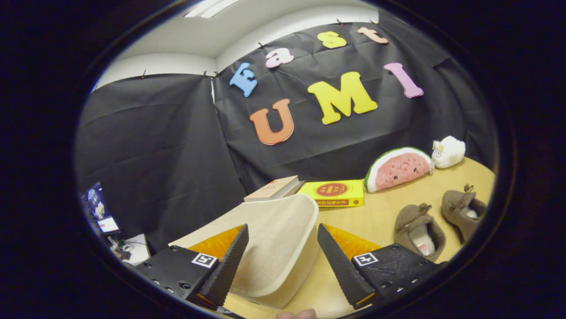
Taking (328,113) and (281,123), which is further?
(281,123)

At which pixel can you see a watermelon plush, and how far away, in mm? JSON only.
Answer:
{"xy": [398, 169], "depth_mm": 412}

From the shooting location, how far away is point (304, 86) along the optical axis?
796mm

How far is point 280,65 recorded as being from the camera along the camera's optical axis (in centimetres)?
81.1

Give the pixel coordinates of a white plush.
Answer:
(449, 152)

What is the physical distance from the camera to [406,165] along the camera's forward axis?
39.5 centimetres

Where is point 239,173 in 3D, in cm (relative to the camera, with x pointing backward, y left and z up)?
(-109.1, 37.7, -11.0)

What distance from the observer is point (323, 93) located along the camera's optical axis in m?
0.763

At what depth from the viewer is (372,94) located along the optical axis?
644 mm

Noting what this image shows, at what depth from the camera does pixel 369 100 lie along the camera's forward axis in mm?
662

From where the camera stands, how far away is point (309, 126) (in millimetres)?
845

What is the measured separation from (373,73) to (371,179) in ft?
2.478

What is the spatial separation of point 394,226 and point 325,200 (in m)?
0.265

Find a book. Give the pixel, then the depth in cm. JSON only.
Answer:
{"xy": [274, 188], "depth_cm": 61.8}

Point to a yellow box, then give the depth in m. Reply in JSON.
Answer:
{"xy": [336, 193], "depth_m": 0.475}

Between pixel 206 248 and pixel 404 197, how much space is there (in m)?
0.525

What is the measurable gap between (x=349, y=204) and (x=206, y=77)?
5.305 ft

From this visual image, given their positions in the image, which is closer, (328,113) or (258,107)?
(328,113)

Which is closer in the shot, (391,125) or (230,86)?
(391,125)

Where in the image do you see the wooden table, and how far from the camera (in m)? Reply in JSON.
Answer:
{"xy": [376, 221], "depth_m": 0.306}

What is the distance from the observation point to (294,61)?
765 millimetres

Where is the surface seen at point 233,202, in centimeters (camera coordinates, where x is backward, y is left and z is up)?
(-98.9, 40.9, -35.5)
